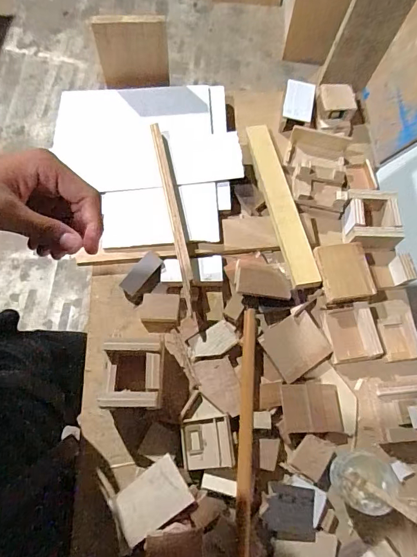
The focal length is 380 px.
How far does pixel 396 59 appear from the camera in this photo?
4.540 ft

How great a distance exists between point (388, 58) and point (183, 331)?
1378mm

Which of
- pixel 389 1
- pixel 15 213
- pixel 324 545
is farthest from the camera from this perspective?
pixel 389 1

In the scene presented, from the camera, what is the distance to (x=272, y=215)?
66.0cm

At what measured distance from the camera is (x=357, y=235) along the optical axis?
62.8cm

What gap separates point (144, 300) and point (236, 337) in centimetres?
15.7

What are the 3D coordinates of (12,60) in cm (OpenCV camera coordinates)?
(-96.1, -107.1, 182.9)

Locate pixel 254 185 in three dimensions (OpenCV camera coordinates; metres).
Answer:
(0.082, -0.170, 0.692)

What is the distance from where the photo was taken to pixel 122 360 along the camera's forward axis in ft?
1.834

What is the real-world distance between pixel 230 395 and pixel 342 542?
0.772 feet

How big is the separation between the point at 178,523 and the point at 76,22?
2.159m

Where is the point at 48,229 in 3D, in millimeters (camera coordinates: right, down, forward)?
(-121, -37, 286)

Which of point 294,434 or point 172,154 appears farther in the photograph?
point 172,154

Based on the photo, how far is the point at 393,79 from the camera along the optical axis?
4.575 feet

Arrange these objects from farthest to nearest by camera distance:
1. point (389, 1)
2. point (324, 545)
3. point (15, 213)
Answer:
point (389, 1) > point (324, 545) > point (15, 213)

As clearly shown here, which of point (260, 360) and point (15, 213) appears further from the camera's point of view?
point (260, 360)

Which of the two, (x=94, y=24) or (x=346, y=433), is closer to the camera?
(x=346, y=433)

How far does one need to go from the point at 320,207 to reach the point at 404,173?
0.813 m

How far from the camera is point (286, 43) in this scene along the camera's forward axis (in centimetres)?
176.6

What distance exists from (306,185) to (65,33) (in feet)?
6.001

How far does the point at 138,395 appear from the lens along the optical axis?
20.08 inches

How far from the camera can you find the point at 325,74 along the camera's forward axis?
0.746 metres

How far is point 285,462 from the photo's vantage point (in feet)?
1.821
